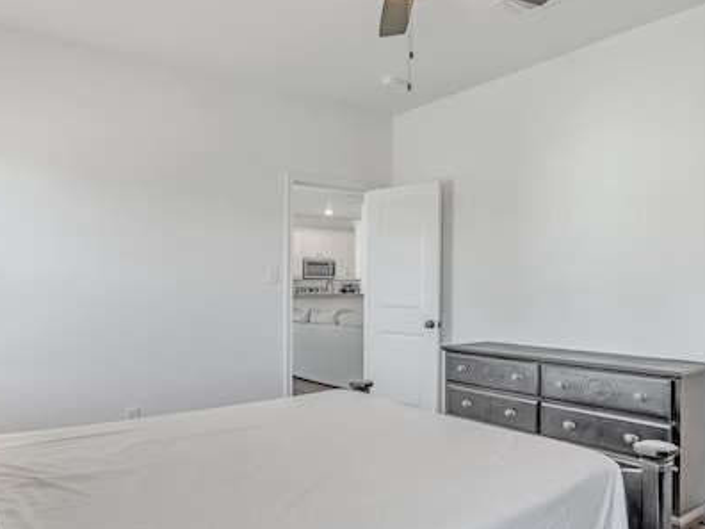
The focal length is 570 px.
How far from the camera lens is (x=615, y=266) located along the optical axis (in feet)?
11.0

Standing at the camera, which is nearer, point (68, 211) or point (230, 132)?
point (68, 211)

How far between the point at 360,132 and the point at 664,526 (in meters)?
3.77

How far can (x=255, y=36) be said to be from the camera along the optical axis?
3412 mm

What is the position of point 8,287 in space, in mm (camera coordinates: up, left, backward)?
(-132, 1930, -3308)

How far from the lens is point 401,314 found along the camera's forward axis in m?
4.54

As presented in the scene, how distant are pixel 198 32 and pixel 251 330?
1.97m

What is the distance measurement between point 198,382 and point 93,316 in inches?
31.2

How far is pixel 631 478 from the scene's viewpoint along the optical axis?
174 centimetres

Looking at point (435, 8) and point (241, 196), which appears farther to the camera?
point (241, 196)

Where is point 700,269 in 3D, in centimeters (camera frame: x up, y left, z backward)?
(-3, -184, -296)

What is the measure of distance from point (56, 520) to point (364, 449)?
87cm

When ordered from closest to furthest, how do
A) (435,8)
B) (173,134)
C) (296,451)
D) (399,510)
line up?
1. (399,510)
2. (296,451)
3. (435,8)
4. (173,134)

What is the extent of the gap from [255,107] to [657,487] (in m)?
3.56

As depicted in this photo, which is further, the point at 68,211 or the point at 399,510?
the point at 68,211

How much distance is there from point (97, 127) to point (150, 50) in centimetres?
58

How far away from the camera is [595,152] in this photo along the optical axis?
347 centimetres

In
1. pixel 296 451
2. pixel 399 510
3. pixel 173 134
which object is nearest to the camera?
pixel 399 510

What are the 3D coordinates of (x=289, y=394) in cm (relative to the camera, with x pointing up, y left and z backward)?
(-97, 46, -427)

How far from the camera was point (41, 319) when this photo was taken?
11.2ft

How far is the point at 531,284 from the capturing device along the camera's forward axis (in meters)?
3.82

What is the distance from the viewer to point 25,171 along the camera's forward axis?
339cm

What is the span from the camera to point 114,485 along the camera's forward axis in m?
1.56
